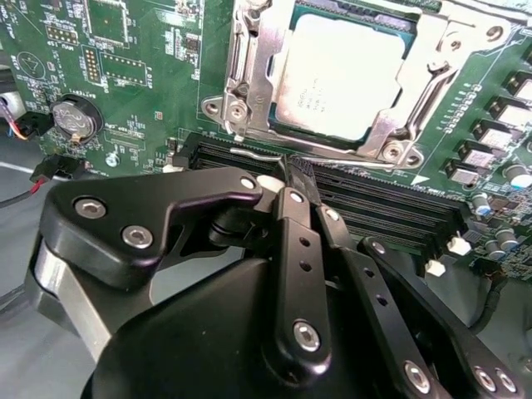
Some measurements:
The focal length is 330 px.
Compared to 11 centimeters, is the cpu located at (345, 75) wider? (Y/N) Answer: N
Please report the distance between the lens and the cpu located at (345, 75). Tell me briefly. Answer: The distance between the lens and the cpu located at (345, 75) is 12.1 centimeters.
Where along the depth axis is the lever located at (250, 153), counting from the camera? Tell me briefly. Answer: The depth of the lever located at (250, 153) is 15.6 centimeters.
